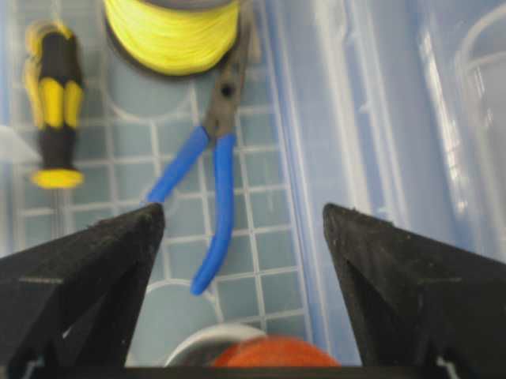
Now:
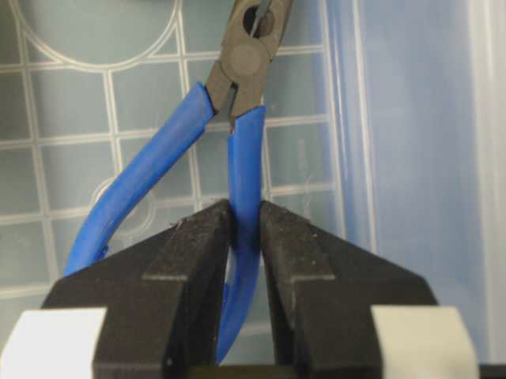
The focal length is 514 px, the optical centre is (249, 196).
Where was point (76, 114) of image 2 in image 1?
[134, 146]
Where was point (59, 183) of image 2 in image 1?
[124, 185]
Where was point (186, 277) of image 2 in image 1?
on the gripper
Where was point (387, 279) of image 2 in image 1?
on the gripper
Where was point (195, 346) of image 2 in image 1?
on the gripper
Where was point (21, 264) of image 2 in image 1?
hidden
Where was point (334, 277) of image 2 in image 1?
on the gripper
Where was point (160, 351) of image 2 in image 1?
on the gripper
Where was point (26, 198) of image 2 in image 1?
[104, 194]
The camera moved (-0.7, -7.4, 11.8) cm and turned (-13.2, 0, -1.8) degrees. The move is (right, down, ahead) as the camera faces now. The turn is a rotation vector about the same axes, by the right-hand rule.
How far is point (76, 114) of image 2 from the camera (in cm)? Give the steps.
Same point in image 1: (134, 146)
Lens distortion: small
With the camera's turn undone = (134, 146) rotated by (13.2, 0, 1.8) degrees = (132, 18)
Disparity in y = 18 − 114 = -96 px
Pixels from centre = 18 − 196 = -178 px
Depth = (focal length × move down − pixels from centre × move ahead) ÷ disparity = (514 × (-7.4) − (-178) × 11.8) ÷ (-96) = (-3803.6 − (-2100.4)) ÷ (-96) = -1703.2 ÷ (-96) = 17.7 cm
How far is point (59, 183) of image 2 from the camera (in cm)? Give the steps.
Same point in image 1: (124, 185)
Lens distortion: small
With the camera's turn undone = (124, 185) rotated by (13.2, 0, 1.8) degrees = (122, 60)
Disparity in y = 60 − 183 = -123 px
Pixels from centre = 60 − 196 = -136 px
Depth = (focal length × move down − pixels from centre × move ahead) ÷ disparity = (514 × (-7.4) − (-136) × 11.8) ÷ (-123) = (-3803.6 − (-1604.8)) ÷ (-123) = -2198.8 ÷ (-123) = 17.9 cm
